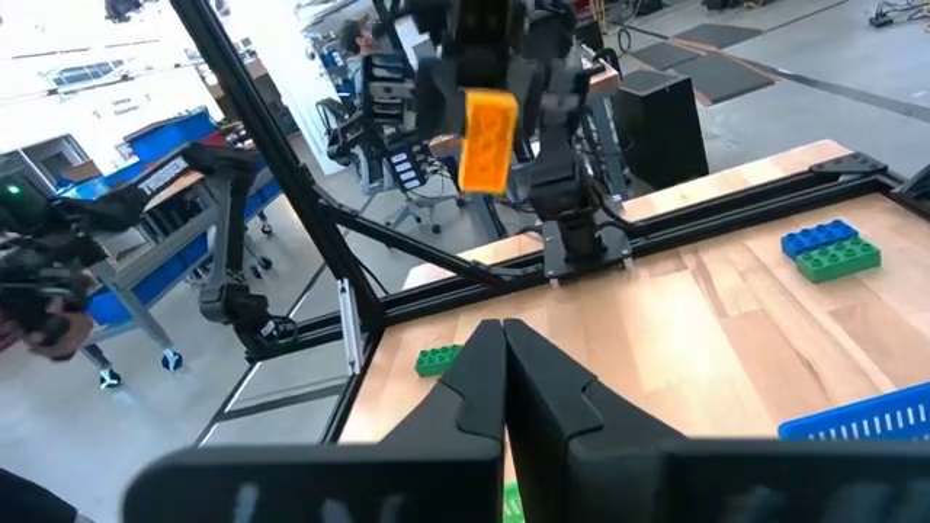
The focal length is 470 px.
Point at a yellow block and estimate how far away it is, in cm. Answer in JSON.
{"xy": [483, 169], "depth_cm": 30.7}
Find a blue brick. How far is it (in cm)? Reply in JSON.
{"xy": [805, 240], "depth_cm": 52.3}
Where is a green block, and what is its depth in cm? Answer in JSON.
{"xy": [837, 260], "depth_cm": 48.4}
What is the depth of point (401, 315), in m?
0.774
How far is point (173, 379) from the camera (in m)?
2.912
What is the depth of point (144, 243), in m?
3.419
